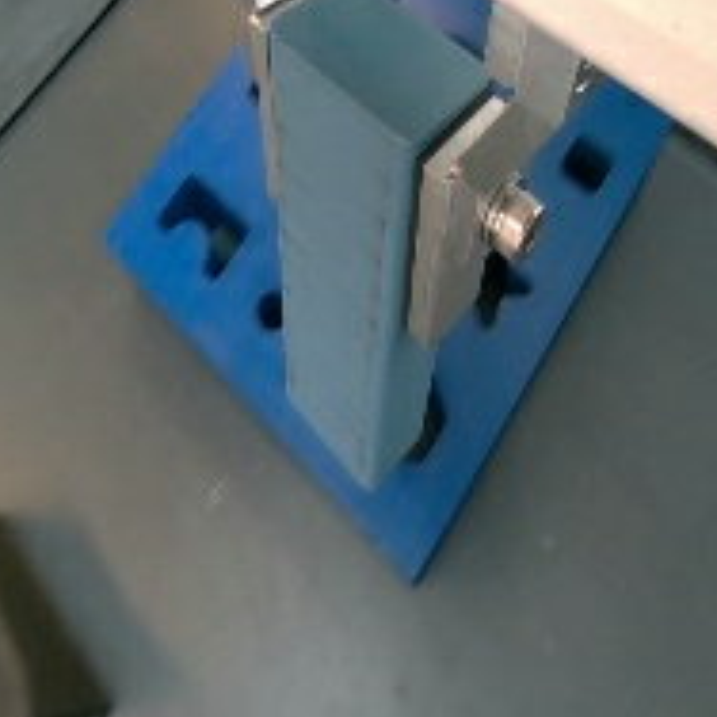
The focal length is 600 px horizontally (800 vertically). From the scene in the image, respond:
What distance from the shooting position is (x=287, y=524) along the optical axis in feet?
1.12

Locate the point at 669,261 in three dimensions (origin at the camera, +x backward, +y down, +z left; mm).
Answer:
(-353, -43, -182)

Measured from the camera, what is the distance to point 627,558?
1.038 ft

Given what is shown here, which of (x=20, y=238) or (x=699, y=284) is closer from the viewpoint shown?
(x=699, y=284)

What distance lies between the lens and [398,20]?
12.3 cm

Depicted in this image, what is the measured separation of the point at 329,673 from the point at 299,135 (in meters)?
0.25

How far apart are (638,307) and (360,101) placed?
0.29 metres

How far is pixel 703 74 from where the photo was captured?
0.225 ft

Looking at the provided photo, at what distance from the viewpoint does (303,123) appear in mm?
126

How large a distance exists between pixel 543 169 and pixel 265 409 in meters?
0.18

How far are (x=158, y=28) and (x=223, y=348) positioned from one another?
0.24 metres

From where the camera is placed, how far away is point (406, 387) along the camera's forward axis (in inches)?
6.58

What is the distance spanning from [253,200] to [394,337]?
0.695 ft

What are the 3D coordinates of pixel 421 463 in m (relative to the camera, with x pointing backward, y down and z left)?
(-0.290, 0.038, -0.030)

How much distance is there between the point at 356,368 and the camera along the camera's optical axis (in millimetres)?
161

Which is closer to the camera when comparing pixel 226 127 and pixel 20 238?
pixel 226 127

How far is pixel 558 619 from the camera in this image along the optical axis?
0.31 meters

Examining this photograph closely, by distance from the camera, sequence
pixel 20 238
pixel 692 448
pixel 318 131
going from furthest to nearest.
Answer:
pixel 20 238
pixel 692 448
pixel 318 131

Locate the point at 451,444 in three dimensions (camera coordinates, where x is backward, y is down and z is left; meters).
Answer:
(-0.290, 0.031, -0.045)

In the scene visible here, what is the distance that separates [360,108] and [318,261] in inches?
1.62

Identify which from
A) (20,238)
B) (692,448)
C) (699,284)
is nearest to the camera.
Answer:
(692,448)

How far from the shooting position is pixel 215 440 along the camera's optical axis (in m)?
0.36

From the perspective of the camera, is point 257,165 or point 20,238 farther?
point 20,238
